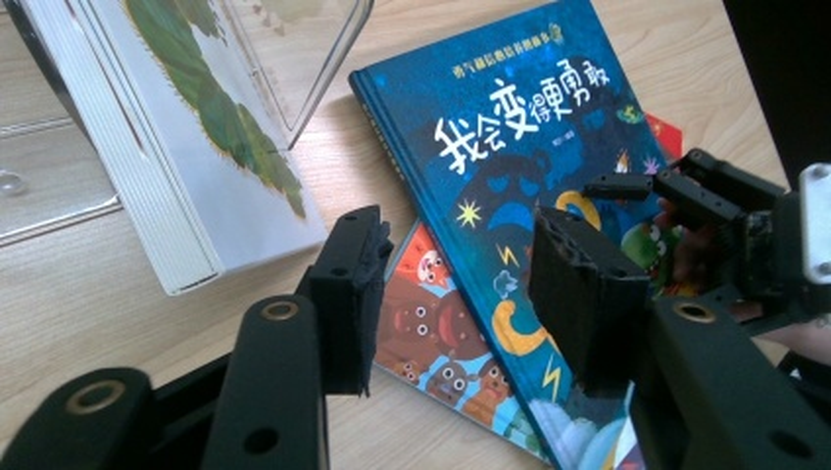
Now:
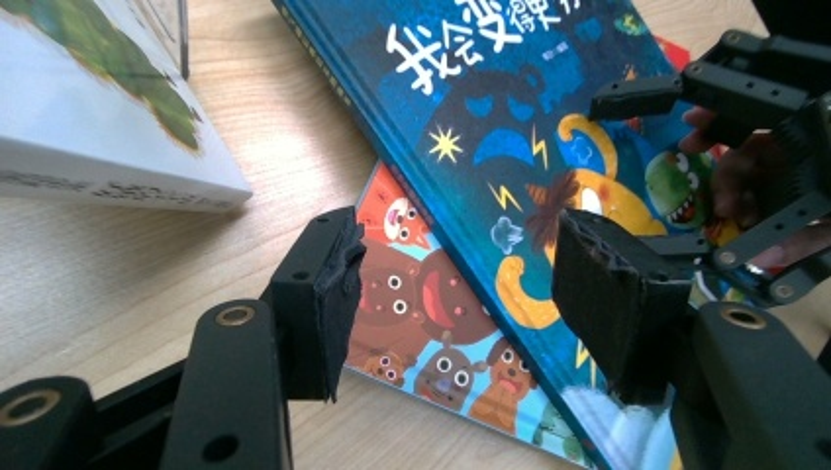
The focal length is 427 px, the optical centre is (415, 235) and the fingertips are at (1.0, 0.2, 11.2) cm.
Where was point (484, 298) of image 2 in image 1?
[482, 328]
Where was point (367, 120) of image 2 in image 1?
[415, 192]
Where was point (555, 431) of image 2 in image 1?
[521, 429]
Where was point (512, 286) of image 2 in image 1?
[504, 323]
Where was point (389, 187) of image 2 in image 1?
[424, 242]
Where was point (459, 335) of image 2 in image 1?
[461, 353]
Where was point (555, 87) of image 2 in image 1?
[559, 168]
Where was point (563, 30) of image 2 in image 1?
[572, 120]
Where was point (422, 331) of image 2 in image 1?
[435, 348]
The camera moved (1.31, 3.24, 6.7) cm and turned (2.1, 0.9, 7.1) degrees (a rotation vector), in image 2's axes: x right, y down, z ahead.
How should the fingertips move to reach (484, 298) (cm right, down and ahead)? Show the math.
In image 1: (482, 328)
Lens distortion: small
Corrected for the turn = (482, 328) rotated by (-2.1, -0.9, -7.1) degrees = (488, 336)
Shift in y = 336 - 298 = 38 px
Pixels from centre = 336 - 235 = 101 px
Depth = (focal length * move down - pixels from centre * move ahead) / shift = (427 * 3.24 - 101 * 6.7) / 38 = (1383.48 - 676.7) / 38 = 706.78 / 38 = 18.6 cm
Right of the camera = (x - centre x) * depth / focal length = (484 - 415) * 18.6 / 427 = 3.0 cm
Down from the camera = (y - centre y) * depth / focal length = (298 - 235) * 18.6 / 427 = 2.7 cm
Offset = (right, down, depth) - fingertips = (3.0, 2.7, 18.6) - (1.0, 0.2, 11.2) = (2.0, 2.5, 7.4) cm
If I closed now, would that point be between the fingertips? no
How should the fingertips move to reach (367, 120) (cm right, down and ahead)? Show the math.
In image 1: (415, 192)
Lens distortion: small
Corrected for the turn = (415, 192) rotated by (-2.1, -0.9, -7.1) degrees = (404, 208)
Shift in y = 208 - 120 = 88 px
Pixels from centre = 208 - 235 = -27 px
Depth = (focal length * move down - pixels from centre * move ahead) / shift = (427 * 3.24 - (-27) * 6.7) / 88 = (1383.48 - (-180.9)) / 88 = 1564.38 / 88 = 17.8 cm
Right of the camera = (x - centre x) * depth / focal length = (367 - 415) * 17.8 / 427 = -2.0 cm
Down from the camera = (y - centre y) * depth / focal length = (120 - 235) * 17.8 / 427 = -4.8 cm
Offset = (right, down, depth) - fingertips = (-2.0, -4.8, 17.8) - (1.0, 0.2, 11.2) = (-3.0, -5.0, 6.6) cm
If I closed now, would that point be between the fingertips? no
